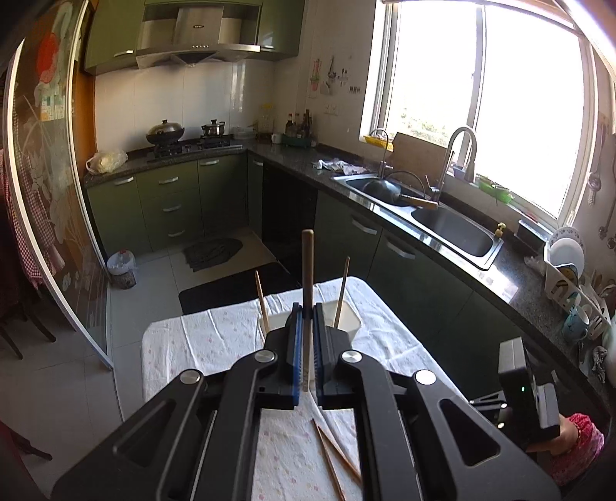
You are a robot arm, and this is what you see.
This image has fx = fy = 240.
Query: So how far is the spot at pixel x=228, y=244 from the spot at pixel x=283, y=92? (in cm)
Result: 151.1
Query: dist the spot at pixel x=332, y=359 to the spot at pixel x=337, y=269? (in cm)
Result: 109.1
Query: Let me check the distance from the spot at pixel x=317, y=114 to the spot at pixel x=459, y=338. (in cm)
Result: 182.5
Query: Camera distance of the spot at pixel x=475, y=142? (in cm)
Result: 68.3
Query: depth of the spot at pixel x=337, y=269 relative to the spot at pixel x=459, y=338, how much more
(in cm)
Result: 50.4
